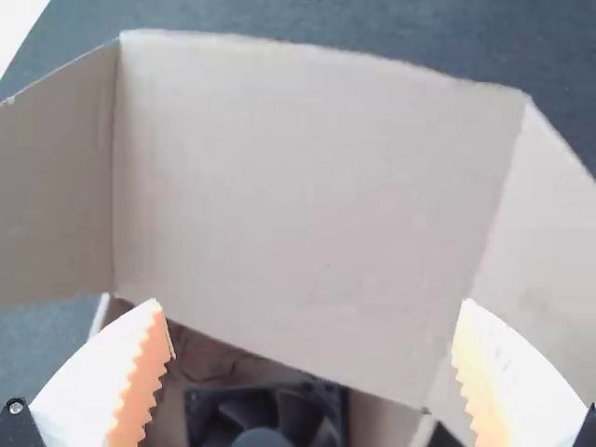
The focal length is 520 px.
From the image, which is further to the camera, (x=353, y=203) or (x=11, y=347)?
(x=11, y=347)

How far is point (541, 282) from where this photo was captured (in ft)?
0.505

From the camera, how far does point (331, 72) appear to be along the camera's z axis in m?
0.171

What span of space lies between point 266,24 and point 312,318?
27.2 cm

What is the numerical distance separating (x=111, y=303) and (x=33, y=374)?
0.572ft

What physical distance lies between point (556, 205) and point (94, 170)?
0.630 feet

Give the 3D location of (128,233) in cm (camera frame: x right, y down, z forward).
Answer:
(-8.4, -0.1, 23.1)

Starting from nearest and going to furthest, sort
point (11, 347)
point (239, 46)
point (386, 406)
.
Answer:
point (239, 46) → point (386, 406) → point (11, 347)

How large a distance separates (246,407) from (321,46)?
0.260 meters

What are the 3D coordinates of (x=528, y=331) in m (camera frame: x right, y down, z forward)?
(0.077, 0.034, 0.160)

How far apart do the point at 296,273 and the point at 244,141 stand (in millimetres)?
55

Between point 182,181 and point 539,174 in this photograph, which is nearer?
point 539,174

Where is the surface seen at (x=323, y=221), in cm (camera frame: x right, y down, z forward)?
(0.7, -0.5, 19.1)

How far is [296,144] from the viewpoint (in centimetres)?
18.6

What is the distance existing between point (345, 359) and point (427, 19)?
10.59 inches

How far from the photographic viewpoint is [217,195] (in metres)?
0.206

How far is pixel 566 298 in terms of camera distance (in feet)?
0.477

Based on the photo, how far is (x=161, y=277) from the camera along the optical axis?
0.230 metres

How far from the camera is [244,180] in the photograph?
19.9 centimetres

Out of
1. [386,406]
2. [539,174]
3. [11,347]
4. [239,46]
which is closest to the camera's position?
[539,174]

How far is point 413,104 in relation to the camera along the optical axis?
0.163m

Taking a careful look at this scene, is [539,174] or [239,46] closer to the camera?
[539,174]

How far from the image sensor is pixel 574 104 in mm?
302
